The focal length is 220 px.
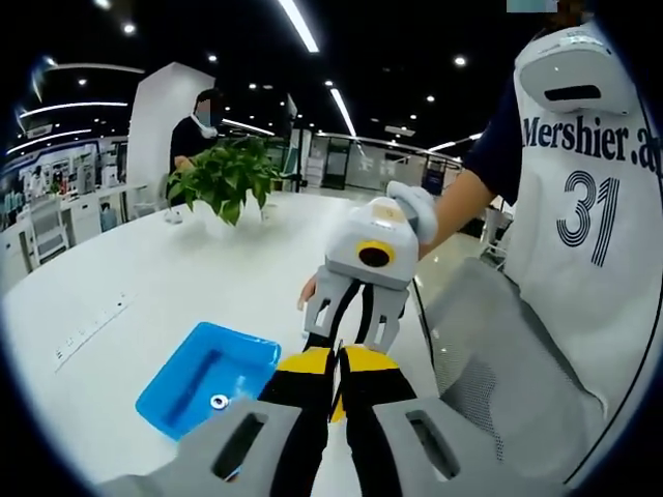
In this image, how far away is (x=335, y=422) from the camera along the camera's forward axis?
0.195 m

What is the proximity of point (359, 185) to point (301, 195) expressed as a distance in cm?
390.0

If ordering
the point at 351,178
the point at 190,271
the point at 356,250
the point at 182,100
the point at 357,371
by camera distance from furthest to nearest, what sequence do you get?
the point at 351,178
the point at 182,100
the point at 190,271
the point at 356,250
the point at 357,371

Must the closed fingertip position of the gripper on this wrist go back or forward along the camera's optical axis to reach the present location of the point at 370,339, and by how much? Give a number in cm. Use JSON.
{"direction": "forward", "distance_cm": 5.7}

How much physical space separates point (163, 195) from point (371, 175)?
463.2cm

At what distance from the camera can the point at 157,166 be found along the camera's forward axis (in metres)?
1.956

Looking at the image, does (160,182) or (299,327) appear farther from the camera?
(160,182)

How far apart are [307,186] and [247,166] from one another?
16.455 ft

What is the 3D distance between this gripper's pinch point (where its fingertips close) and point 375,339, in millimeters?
71

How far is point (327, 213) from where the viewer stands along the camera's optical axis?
46.53 inches

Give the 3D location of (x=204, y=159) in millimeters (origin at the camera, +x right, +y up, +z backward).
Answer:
(-410, 290, -567)

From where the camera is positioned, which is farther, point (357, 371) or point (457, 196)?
point (457, 196)

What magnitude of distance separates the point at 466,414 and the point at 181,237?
0.877m

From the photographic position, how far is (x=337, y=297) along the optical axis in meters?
0.191

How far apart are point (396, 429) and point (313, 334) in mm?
136

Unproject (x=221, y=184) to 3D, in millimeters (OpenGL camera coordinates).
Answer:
(-326, 192, -557)

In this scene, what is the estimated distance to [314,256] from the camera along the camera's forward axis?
0.637 m

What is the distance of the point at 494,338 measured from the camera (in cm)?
25.4

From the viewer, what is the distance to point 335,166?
5.210 metres

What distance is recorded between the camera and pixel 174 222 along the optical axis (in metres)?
0.742

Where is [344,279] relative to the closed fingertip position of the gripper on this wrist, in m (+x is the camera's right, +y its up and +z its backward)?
(0.007, 0.032, -0.083)

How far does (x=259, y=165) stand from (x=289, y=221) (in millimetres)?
368

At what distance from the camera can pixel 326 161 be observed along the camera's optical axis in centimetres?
518.3

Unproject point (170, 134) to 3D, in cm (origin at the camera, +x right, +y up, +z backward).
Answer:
(-215.5, 154.7, -197.7)

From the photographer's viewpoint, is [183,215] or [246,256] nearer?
[246,256]

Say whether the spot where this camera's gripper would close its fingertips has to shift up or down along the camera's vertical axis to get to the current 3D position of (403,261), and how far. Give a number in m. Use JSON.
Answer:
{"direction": "up", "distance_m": 0.050}

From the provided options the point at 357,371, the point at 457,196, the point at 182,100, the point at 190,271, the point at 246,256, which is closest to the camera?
the point at 357,371
